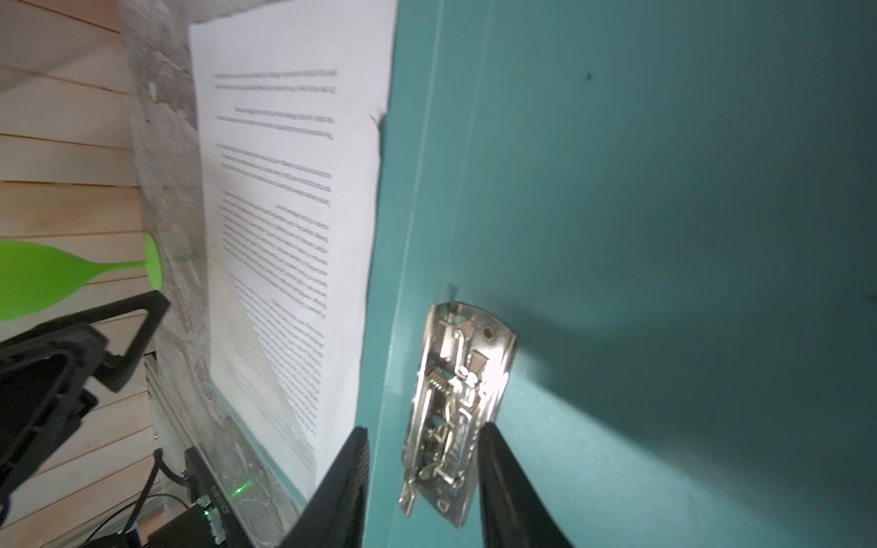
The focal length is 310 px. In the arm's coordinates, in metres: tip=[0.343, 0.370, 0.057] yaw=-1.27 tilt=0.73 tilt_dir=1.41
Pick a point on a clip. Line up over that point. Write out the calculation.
Clip: pixel (456, 403)
Spot straight below the gripper: (473, 388)
Gap right in the picture ≈ -0.008 m
Gap up in the picture ≈ -0.009 m
Picture right, in the arm's axes = (cos(yaw), sin(yaw)) = (cos(-1.27), sin(-1.27)) = (0.296, -0.955)
Picture up, in the arm's axes = (-sin(yaw), cos(yaw)) = (0.955, 0.296)
Move = gap right * picture right + gap up * picture up = -0.008 * (0.296, -0.955) + (-0.009) * (0.955, 0.296) = (-0.011, 0.005) m
Goal = tip + move = (0.343, 0.370) + (-0.011, 0.005) = (0.332, 0.375) m
Length of the move = sqrt((-0.011)^2 + 0.005^2) = 0.012 m
Lined up to begin with (within 0.02 m)? 0.012 < 0.02, so yes
